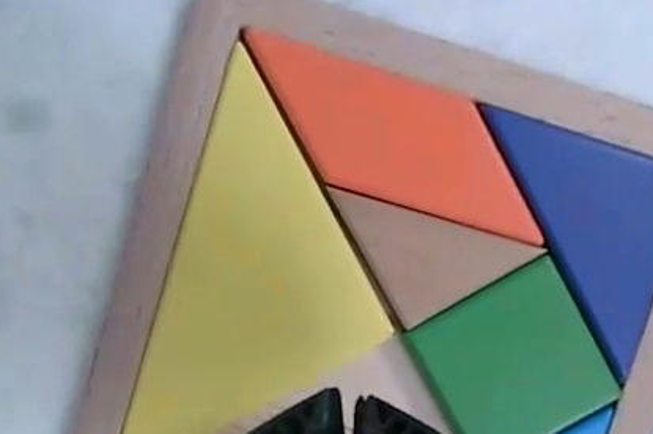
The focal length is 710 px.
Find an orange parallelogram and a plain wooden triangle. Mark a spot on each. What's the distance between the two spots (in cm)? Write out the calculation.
Orange parallelogram: pixel (391, 131), depth ≈ 15.2 cm
Plain wooden triangle: pixel (430, 258), depth ≈ 15.4 cm
Gap in the image plane ≈ 2.8 cm
Depth gap = 15.4 - 15.2 = 0.2 cm
Straight-line distance = √(gap in the image plane² + depth gap²) = √(2.8² + 0.2²) = 2.8 cm
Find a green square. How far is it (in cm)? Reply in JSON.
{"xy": [516, 351], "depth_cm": 15.6}
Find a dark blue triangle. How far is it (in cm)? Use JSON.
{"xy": [595, 219], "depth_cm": 15.6}
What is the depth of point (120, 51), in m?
0.156
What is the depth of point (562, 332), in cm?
15.6
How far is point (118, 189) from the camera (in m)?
0.157
